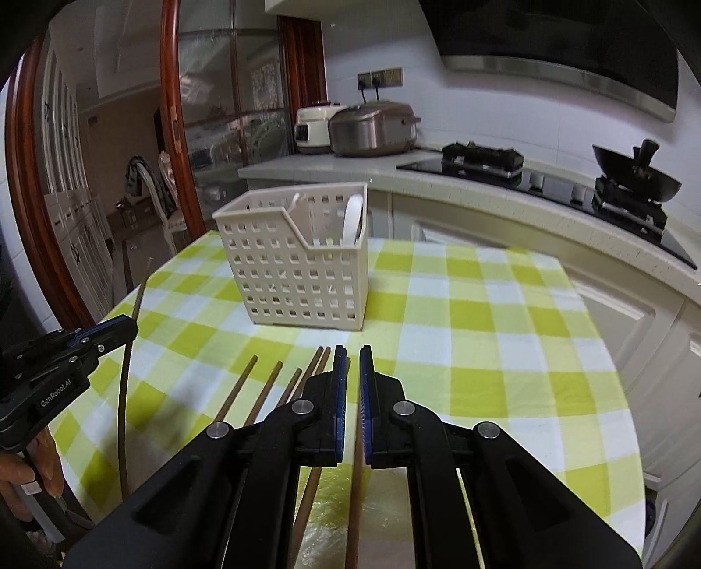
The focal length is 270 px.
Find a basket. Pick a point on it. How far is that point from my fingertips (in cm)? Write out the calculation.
Where the fingertips would meet: at (354, 364), depth: about 12.9 cm
Basket: at (295, 275), depth: about 27.3 cm
Forward = object depth - fingertip depth = 27.3 - 12.9 = 14.4 cm
Right of the fingertips: about -5.9 cm
Down from the fingertips: about -5.1 cm
Distance = sqrt(forward^2 + right^2 + down^2) = sqrt(14.4^2 + (-5.9)^2 + (-5.1)^2) = 16.4 cm
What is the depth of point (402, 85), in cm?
94.0
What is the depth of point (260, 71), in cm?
101.9
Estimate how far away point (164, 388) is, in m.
0.240
